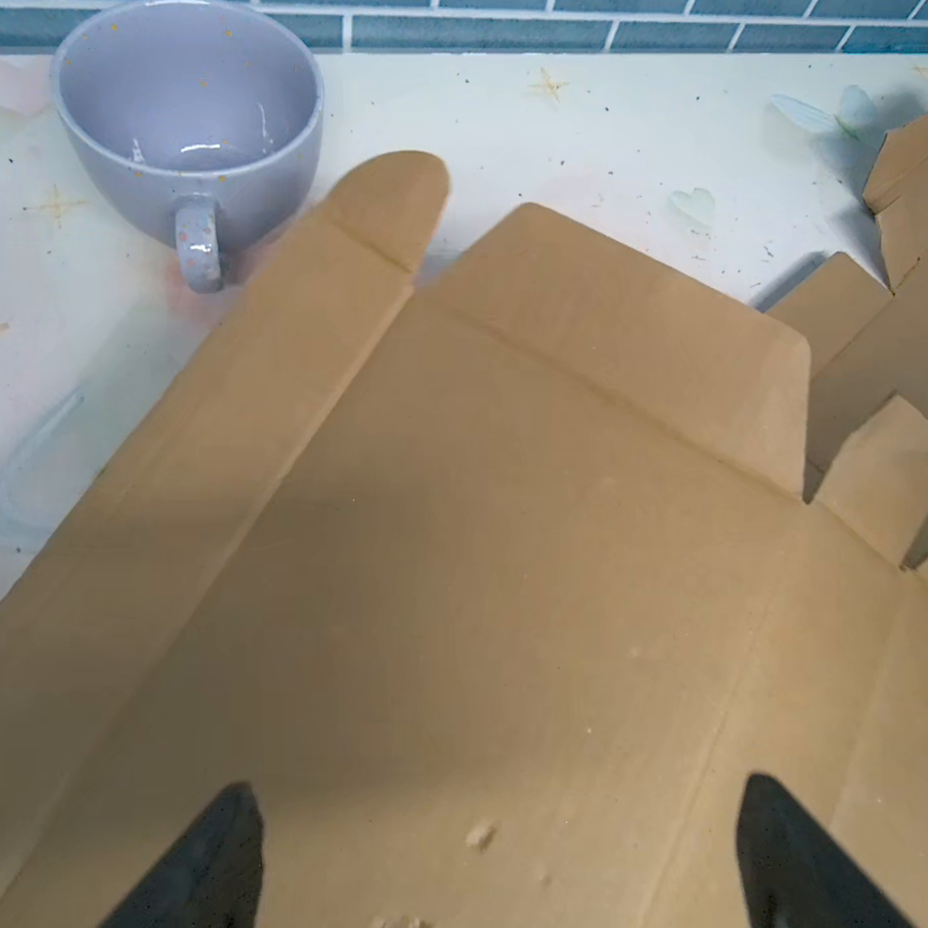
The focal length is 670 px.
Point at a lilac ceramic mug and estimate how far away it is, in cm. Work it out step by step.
Location: (189, 92)
Edge pixels: (107, 197), (282, 27)
Span in the image = sqrt((282 - 107)**2 + (197 - 27)**2) = 244 px
Actual span ~ 12.3 cm
Depth = focal length * actual span / span in the image = 670 * 12.3 / 244 = 33.8 cm
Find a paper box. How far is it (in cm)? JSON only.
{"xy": [449, 577], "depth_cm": 20.2}
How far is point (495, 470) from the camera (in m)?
0.21
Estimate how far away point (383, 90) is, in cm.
45.8
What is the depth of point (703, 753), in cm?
20.7
